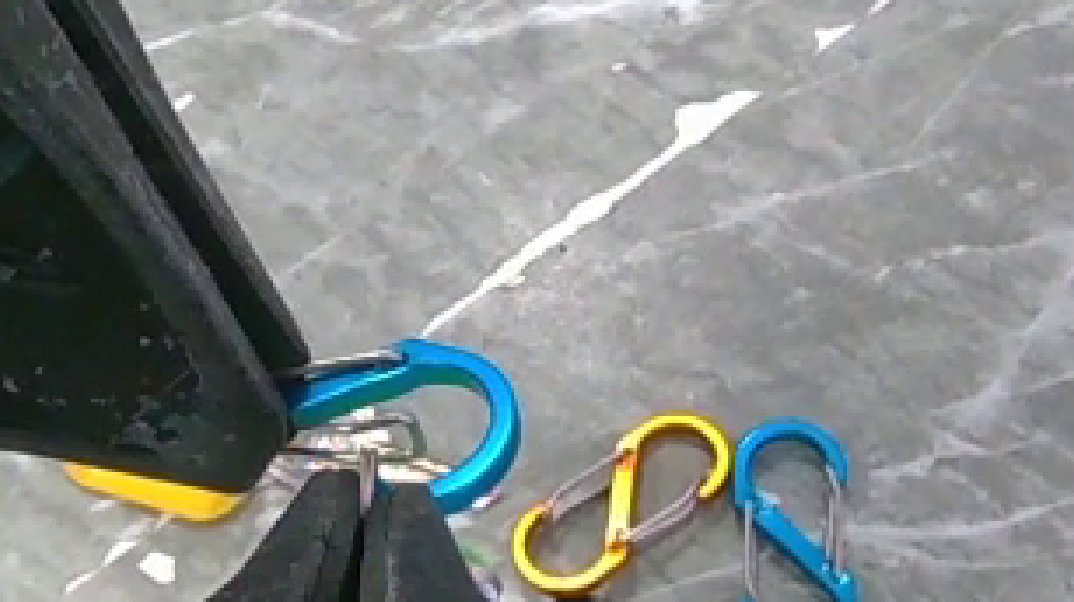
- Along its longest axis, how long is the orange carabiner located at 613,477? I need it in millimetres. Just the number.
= 50
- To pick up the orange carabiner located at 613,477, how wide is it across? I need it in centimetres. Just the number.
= 2.1
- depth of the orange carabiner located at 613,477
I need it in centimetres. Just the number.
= 28.6
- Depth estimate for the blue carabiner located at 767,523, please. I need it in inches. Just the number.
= 10.7
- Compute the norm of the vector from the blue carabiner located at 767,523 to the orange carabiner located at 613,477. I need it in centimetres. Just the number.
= 3.3
